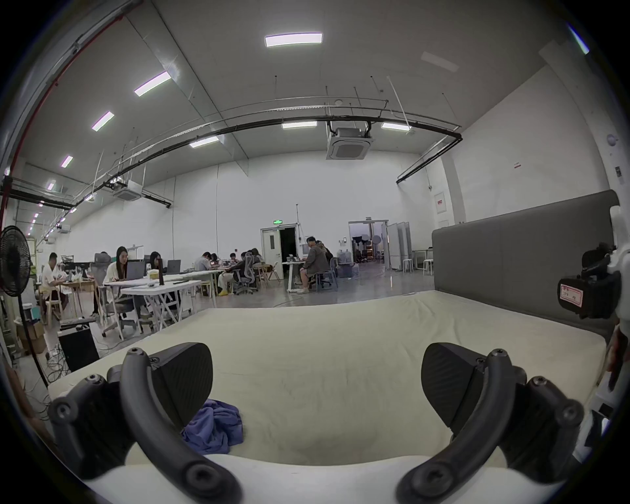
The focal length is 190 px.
**What's the camera's distance to pixel (245, 103)?
A: 394cm
B: 234cm**
A

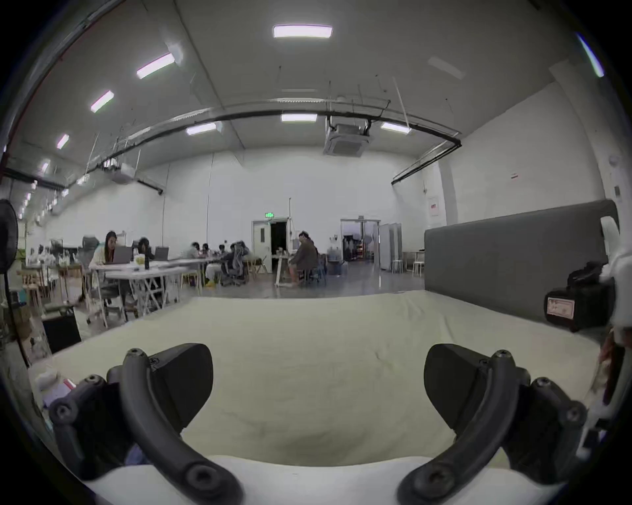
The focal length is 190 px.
**What's the camera's distance to pixel (205, 306)?
A: 112cm
B: 51cm**
A

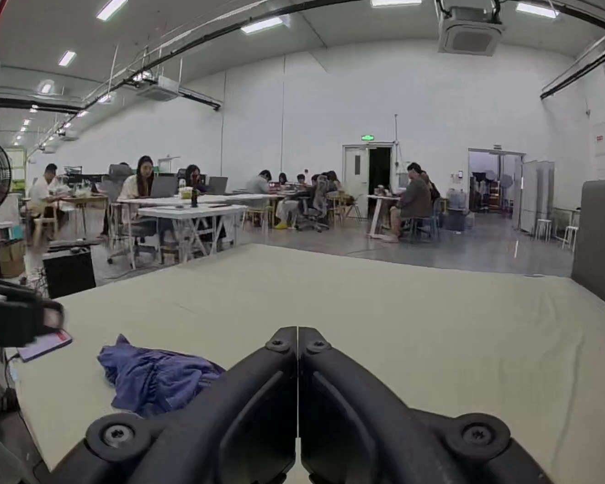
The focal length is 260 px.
**What's the camera's distance to pixel (273, 89)?
A: 1517cm
B: 743cm
C: 3094cm**
B

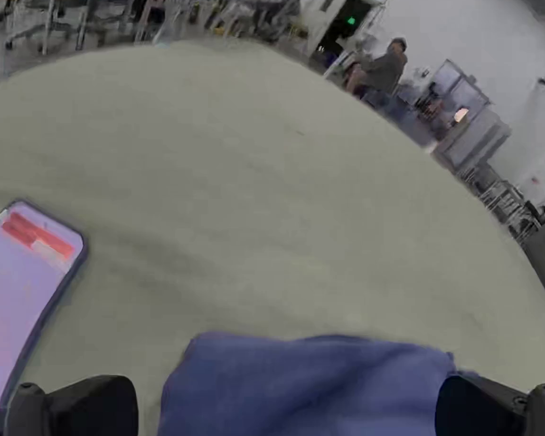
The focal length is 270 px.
**What's the camera's distance to pixel (367, 246)?
A: 107cm
B: 197cm
C: 58cm
D: 32cm**
D

